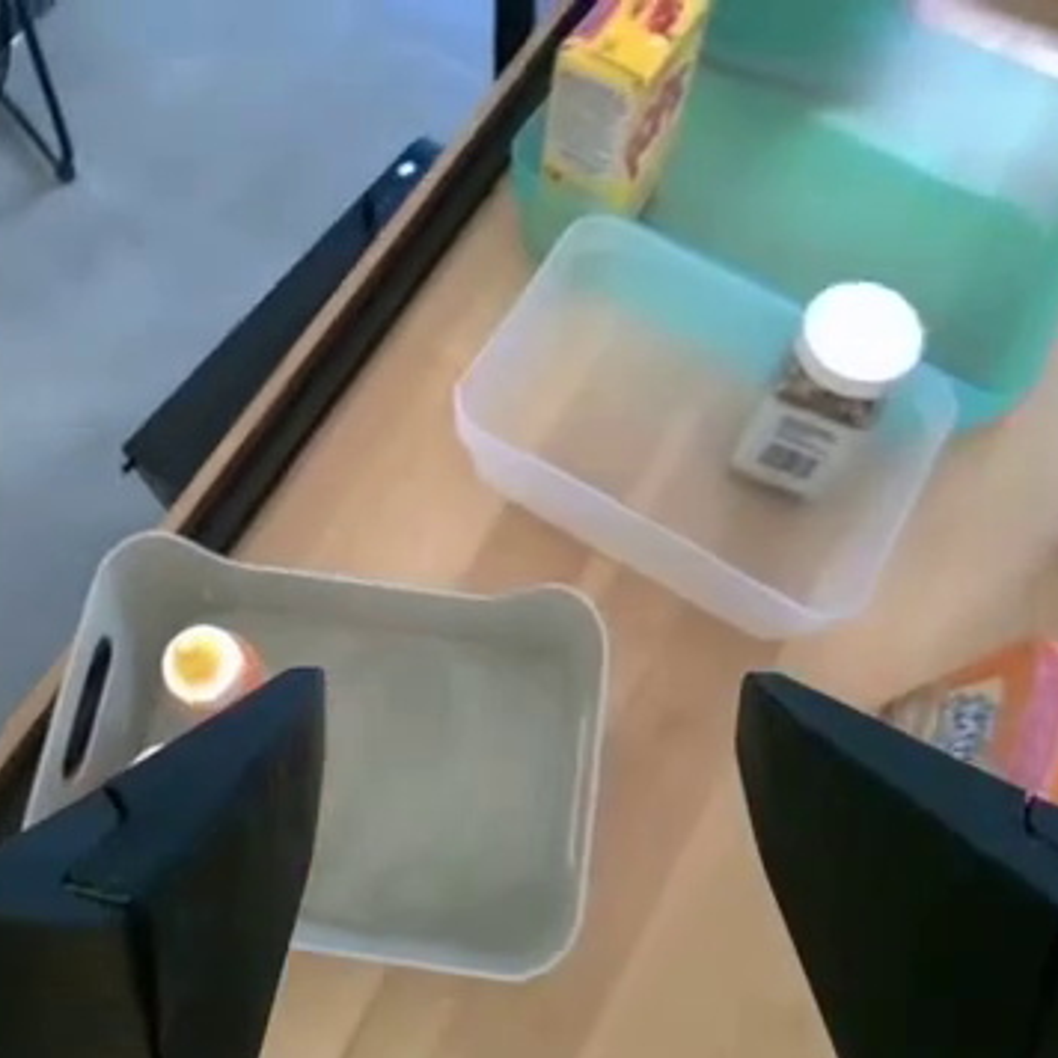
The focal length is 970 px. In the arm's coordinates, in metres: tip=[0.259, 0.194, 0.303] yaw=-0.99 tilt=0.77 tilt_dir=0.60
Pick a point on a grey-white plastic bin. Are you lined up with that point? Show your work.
Grey-white plastic bin: pixel (447, 887)
Where the gripper would land if it went straight down: (479, 898)
Offset right in the picture ≈ -0.013 m
Offset up in the picture ≈ 0.004 m
Picture right, in the arm's axes = (cos(yaw), sin(yaw)) = (cos(-0.99), sin(-0.99)) = (0.549, -0.836)
Picture up, in the arm's axes = (-sin(yaw), cos(yaw)) = (0.836, 0.549)
Move = offset right * picture right + offset up * picture up = -0.013 * (0.549, -0.836) + 0.004 * (0.836, 0.549) = (-0.004, 0.013) m
Goal = tip + move = (0.259, 0.194) + (-0.004, 0.013) = (0.255, 0.207) m
Distance to move = sqrt((-0.004)^2 + 0.013^2) = 0.014 m
Lined up (within 0.02 m)? 0.014 < 0.02, so yes
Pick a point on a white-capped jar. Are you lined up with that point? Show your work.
White-capped jar: pixel (863, 337)
Where the gripper would land if it went straight down: (479, 898)
Offset right in the picture ≈ 0.146 m
Offset up in the picture ≈ 0.192 m
Picture right, in the arm's axes = (cos(yaw), sin(yaw)) = (cos(-0.99), sin(-0.99)) = (0.549, -0.836)
Picture up, in the arm's axes = (-sin(yaw), cos(yaw)) = (0.836, 0.549)
Move = offset right * picture right + offset up * picture up = 0.146 * (0.549, -0.836) + 0.192 * (0.836, 0.549) = (0.241, -0.017) m
Goal = tip + move = (0.259, 0.194) + (0.241, -0.017) = (0.500, 0.177) m
Distance to move = sqrt(0.241^2 + (-0.017)^2) = 0.242 m
Lined up (within 0.02 m)? 0.242 >= 0.02, so no
